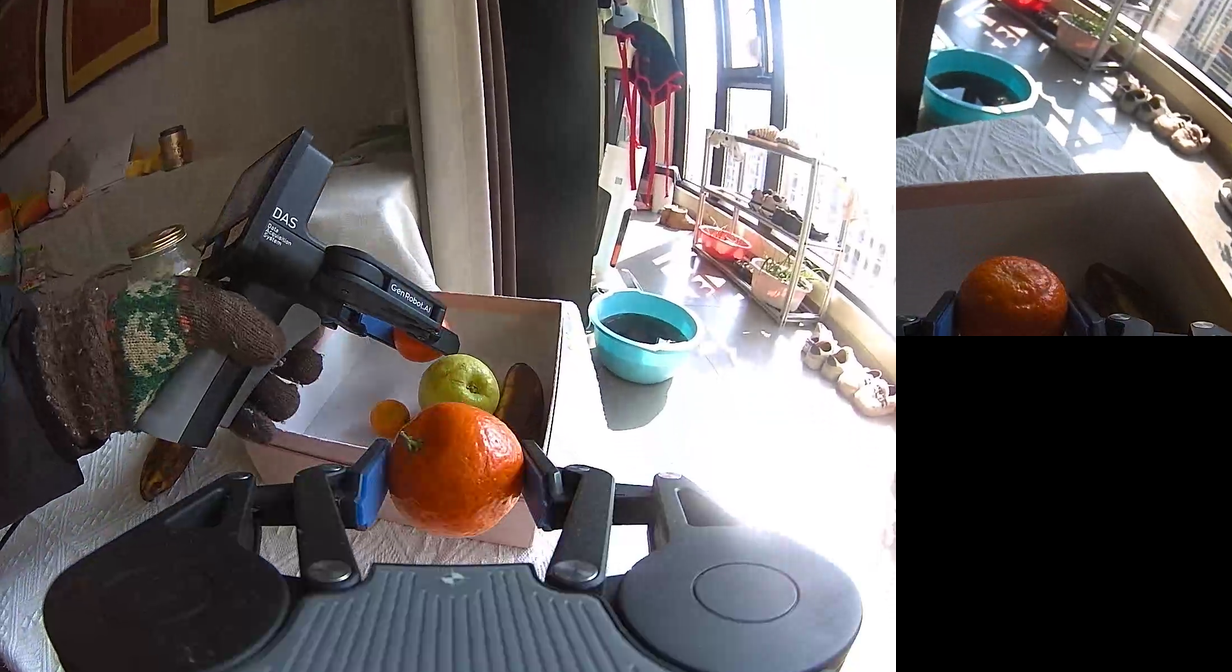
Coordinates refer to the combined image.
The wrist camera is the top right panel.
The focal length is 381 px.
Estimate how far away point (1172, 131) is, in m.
1.528
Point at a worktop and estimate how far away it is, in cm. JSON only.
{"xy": [959, 149], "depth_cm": 28.2}
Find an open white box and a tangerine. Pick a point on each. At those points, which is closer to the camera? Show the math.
Open white box: at (959, 199), depth ≈ 17.3 cm
Tangerine: at (1013, 311), depth ≈ 11.7 cm
Compare the depths: 11.7 < 17.3
Answer: tangerine
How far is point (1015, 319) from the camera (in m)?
0.116
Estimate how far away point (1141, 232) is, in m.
0.229
